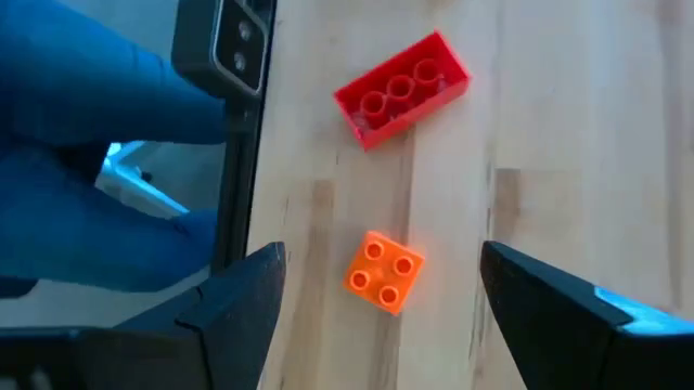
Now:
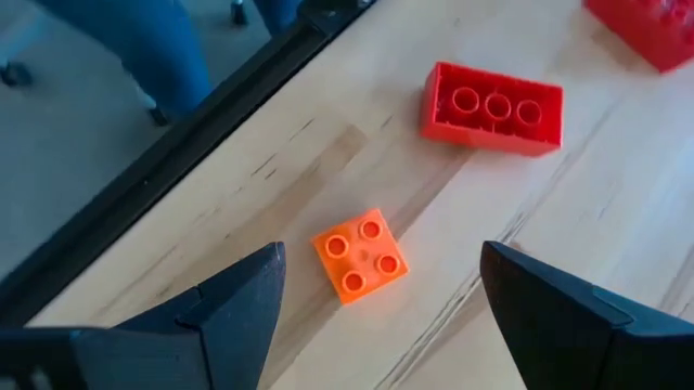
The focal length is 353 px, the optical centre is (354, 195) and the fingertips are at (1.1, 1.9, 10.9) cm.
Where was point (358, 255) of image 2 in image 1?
[377, 275]
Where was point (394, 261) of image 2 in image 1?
[406, 261]
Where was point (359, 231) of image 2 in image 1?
[367, 257]
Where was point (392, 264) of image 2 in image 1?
[407, 264]
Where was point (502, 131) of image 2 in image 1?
[418, 102]
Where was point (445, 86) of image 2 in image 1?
[350, 106]
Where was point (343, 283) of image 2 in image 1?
[382, 301]
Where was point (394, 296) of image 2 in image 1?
[428, 286]
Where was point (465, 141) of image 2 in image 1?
[400, 127]
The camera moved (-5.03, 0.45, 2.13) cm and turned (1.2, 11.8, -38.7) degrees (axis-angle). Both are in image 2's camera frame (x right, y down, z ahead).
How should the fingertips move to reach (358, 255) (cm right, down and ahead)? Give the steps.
Same point in image 1: (377, 275)
Lens distortion: small
Corrected for the turn = (377, 275) rotated by (-1.2, -11.8, 38.7) degrees = (250, 257)
Disparity in x = 250 − 358 = -108 px
Pixels from centre = 250 − 354 = -104 px
Depth = (focal length × move right − pixels from centre × move ahead) ÷ disparity = (353 × (-5.03) − (-104) × 2.13) ÷ (-108) = (-1775.59 − (-221.52)) ÷ (-108) = -1554.07 ÷ (-108) = 14.4 cm
Right of the camera = (x − centre x) × depth ÷ focal length = (358 − 354) × 14.4 ÷ 353 = 0.2 cm
Down from the camera = (y − centre y) × depth ÷ focal length = (255 − 195) × 14.4 ÷ 353 = 2.4 cm
Offset = (right, down, depth) − fingertips = (0.2, 2.4, 14.4) − (1.1, 1.9, 10.9) = (-0.9, 0.5, 3.5) cm
Between the fingers? no
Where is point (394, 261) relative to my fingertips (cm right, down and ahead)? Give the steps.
Same point in image 1: (406, 261)
Lens distortion: small
Corrected for the turn = (406, 261) rotated by (-1.2, -11.8, 38.7) degrees = (283, 263)
Disparity in x = 283 − 394 = -111 px
Pixels from centre = 283 − 354 = -71 px
Depth = (focal length × move right − pixels from centre × move ahead) ÷ disparity = (353 × (-5.03) − (-71) × 2.13) ÷ (-111) = (-1775.59 − (-151.23)) ÷ (-111) = -1624.36 ÷ (-111) = 14.6 cm
Right of the camera = (x − centre x) × depth ÷ focal length = (394 − 354) × 14.6 ÷ 353 = 1.7 cm
Down from the camera = (y − centre y) × depth ÷ focal length = (261 − 195) × 14.6 ÷ 353 = 2.7 cm
Offset = (right, down, depth) − fingertips = (1.7, 2.7, 14.6) − (1.1, 1.9, 10.9) = (0.6, 0.8, 3.7) cm
Between the fingers? no
